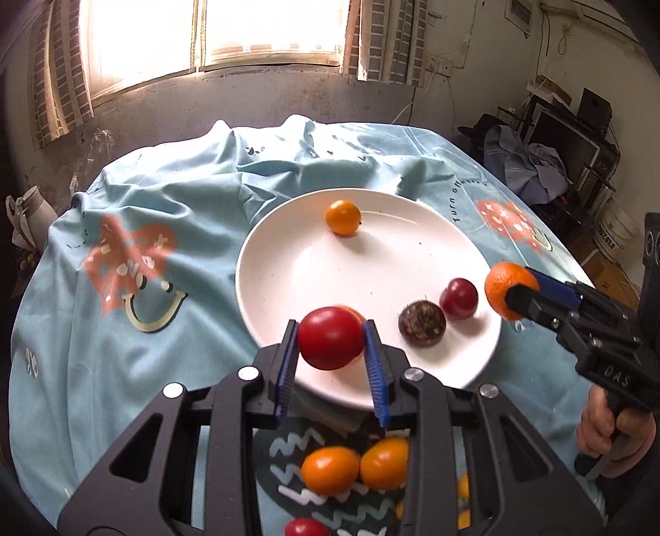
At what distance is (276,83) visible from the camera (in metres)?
0.773

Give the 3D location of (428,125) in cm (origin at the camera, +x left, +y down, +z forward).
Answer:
(-47.7, -66.1, 103.5)

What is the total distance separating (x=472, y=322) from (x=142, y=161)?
2.049 feet

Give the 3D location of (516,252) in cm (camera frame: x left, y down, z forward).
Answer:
(-26.9, -1.3, 29.5)

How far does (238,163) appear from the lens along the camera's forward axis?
1.208 feet

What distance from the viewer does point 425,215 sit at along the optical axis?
297 millimetres

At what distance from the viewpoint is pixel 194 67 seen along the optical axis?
59.1cm

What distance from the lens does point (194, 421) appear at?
6.2 centimetres

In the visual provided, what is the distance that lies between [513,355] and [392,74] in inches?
36.22

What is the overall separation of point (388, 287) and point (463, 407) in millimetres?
184

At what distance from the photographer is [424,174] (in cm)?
38.9

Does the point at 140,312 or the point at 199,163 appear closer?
the point at 140,312

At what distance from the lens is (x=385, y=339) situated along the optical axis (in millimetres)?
205

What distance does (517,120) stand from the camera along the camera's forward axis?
928 mm

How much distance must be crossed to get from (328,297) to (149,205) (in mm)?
246

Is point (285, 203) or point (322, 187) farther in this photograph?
point (322, 187)

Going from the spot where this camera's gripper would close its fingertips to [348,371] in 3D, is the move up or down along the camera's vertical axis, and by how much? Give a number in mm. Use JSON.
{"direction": "down", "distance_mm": 49}

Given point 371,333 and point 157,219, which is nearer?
point 371,333

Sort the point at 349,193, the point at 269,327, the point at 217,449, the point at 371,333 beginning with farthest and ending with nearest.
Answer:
the point at 349,193, the point at 269,327, the point at 371,333, the point at 217,449

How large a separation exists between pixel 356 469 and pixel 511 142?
1.282m

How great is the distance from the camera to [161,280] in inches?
8.38

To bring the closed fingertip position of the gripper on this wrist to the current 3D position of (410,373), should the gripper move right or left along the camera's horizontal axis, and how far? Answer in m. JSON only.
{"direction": "right", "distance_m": 0.028}

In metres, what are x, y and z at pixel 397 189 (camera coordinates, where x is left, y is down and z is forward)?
(-0.096, -0.103, 0.343)

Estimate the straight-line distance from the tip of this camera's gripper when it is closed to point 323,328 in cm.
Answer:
2.9

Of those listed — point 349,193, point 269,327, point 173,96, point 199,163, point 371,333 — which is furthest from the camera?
point 173,96

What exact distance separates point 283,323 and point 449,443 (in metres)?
0.170

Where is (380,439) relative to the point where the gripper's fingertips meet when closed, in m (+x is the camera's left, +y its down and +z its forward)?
(-0.035, 0.087, 0.010)
